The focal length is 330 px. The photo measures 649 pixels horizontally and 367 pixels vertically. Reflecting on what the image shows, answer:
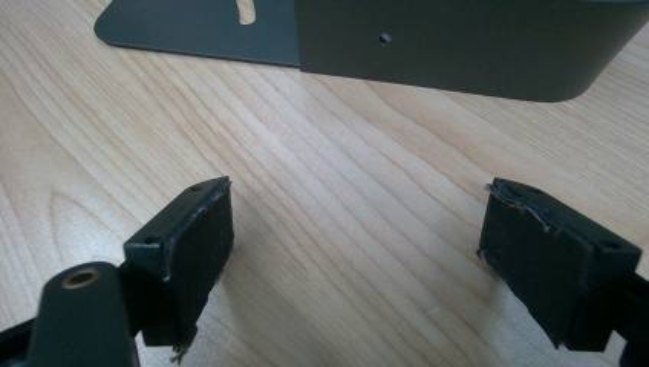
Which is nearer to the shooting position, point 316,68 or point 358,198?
point 358,198

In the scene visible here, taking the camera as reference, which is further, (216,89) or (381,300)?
(216,89)

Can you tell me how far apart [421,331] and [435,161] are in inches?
2.23

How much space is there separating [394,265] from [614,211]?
0.075 meters

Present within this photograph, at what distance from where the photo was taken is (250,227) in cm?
10.7

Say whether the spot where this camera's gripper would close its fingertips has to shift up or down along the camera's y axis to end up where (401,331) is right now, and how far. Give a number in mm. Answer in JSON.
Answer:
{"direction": "down", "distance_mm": 35}

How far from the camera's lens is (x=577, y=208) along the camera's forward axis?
0.108m

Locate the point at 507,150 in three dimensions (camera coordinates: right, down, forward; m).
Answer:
(0.066, -0.012, 0.119)

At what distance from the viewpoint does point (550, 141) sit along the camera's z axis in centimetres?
12.1

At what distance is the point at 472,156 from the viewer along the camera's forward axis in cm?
11.8

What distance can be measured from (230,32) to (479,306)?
146 millimetres

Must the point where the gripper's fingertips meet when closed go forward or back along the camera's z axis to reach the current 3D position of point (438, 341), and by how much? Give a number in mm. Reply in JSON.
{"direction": "back", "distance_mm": 22}

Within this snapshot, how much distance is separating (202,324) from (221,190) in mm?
40

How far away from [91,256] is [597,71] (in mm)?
185

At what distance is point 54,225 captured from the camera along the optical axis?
4.28 inches

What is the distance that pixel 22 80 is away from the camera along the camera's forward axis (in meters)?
0.141

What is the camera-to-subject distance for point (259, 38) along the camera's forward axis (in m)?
0.148

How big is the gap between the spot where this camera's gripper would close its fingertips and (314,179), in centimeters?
1.5

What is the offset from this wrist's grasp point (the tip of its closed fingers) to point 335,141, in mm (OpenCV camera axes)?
(-4, -22, 10)

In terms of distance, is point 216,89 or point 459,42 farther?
point 216,89

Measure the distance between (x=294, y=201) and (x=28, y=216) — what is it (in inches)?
3.51

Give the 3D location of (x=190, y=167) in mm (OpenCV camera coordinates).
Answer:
(-48, -6, 118)

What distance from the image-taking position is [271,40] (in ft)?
0.482

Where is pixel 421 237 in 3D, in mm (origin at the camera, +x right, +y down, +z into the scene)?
(31, 17, 104)

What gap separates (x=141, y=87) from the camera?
137mm
